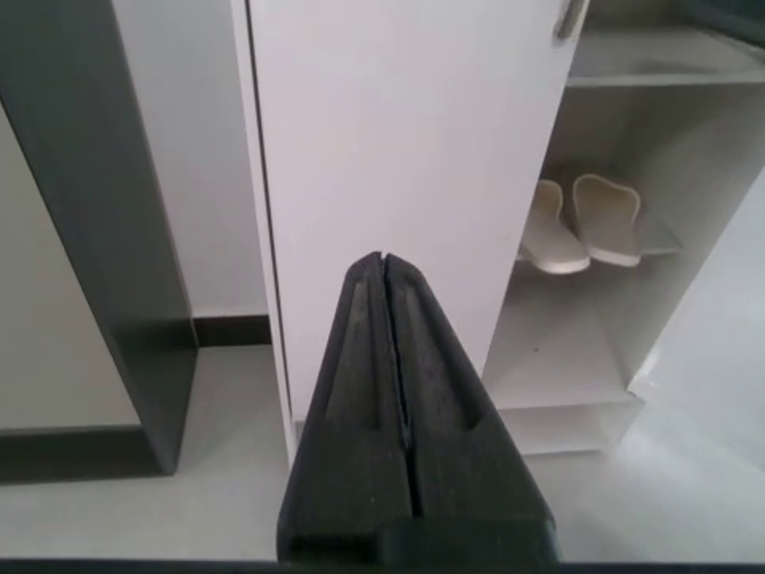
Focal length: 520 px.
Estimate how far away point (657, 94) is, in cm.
65.1
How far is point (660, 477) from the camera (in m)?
0.77
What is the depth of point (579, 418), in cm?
78.9
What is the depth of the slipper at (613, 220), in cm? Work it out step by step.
Real size: about 7.7 cm
Opposite edges: (574, 220), (635, 220)
Size in pixels = 635 - 574 = 61 px
Depth = focal length * real size / size in pixels = 520 * 7.7 / 61 = 65.6 cm
